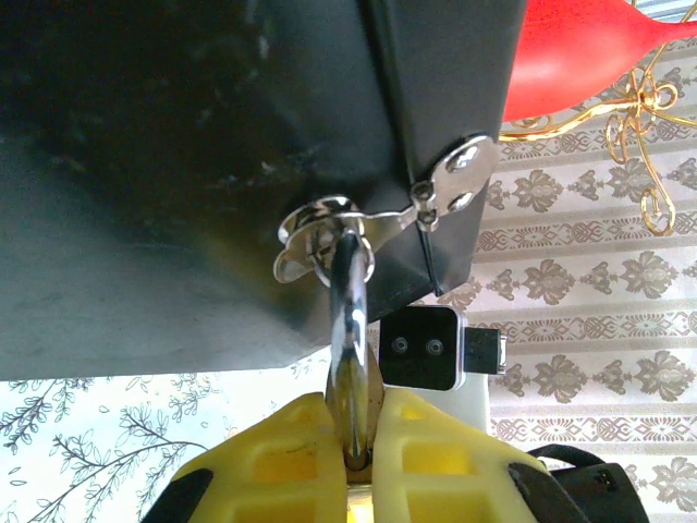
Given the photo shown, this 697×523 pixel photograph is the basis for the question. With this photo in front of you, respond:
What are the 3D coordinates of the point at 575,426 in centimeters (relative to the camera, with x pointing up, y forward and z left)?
(-23.5, 60.2, -32.0)

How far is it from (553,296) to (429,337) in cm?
49.3

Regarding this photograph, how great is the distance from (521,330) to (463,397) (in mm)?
464

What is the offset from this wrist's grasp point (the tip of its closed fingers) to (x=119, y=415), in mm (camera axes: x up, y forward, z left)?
(-30, 84, 100)

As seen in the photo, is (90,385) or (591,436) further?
(591,436)

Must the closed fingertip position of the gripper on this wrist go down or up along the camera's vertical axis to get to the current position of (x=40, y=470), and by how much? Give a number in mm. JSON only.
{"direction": "down", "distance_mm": 36}

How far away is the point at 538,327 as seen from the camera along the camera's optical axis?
62.9 cm

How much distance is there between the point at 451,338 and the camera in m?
0.21

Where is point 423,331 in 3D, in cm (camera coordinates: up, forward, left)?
(-3.5, 21.4, -3.6)

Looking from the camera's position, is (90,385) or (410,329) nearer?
(90,385)

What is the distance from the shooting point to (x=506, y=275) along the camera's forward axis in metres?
0.65

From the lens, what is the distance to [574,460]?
9.33 inches

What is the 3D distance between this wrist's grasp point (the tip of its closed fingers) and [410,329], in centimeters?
12.6

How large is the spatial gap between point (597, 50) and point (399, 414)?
0.27 m

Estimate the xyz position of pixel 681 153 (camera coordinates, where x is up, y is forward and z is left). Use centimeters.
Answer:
(16.1, 61.8, -48.4)

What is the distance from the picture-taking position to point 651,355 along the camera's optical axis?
593mm

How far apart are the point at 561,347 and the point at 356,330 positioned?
0.64 m

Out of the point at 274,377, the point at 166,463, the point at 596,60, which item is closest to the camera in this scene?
the point at 166,463

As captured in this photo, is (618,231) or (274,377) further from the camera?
(618,231)

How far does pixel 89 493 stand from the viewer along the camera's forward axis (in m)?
0.16

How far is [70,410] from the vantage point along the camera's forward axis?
155 mm

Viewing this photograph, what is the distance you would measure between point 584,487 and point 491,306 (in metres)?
0.44

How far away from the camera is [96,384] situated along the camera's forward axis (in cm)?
16.7

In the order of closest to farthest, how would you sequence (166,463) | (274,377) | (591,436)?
1. (166,463)
2. (274,377)
3. (591,436)

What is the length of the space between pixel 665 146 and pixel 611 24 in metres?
0.49

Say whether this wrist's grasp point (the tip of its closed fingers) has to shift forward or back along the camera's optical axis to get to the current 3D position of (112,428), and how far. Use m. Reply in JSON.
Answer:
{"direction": "forward", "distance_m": 0.080}

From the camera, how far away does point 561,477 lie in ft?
0.74
